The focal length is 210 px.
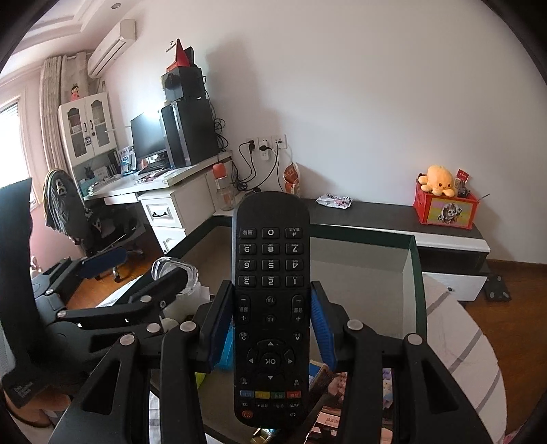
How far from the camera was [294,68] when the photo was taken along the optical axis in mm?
840

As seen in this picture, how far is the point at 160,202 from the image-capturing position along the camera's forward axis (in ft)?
3.054

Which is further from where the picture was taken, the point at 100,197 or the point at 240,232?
the point at 100,197

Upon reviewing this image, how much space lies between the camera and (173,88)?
84.6cm

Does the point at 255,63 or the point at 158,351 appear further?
the point at 255,63

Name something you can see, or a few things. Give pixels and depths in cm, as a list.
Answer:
- black plastic remote control (271, 290): 10.5 cm

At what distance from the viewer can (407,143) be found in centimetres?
82.5

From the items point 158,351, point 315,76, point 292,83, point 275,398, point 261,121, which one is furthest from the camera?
point 261,121

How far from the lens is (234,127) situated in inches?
45.32

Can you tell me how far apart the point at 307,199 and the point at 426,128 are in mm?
798

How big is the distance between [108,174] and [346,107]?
2.295 m

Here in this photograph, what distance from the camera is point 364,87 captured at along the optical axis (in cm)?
76.9

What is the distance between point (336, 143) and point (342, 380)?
108.5cm

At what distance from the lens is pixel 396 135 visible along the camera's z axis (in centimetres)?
83.1

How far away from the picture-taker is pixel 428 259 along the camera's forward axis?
2.398 feet

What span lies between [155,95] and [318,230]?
68.37 inches

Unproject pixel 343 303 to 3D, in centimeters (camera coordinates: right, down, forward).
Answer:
(7.9, 7.3, 20.6)

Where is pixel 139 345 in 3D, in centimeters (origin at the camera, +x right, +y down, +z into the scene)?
(-4.9, 4.2, 6.0)
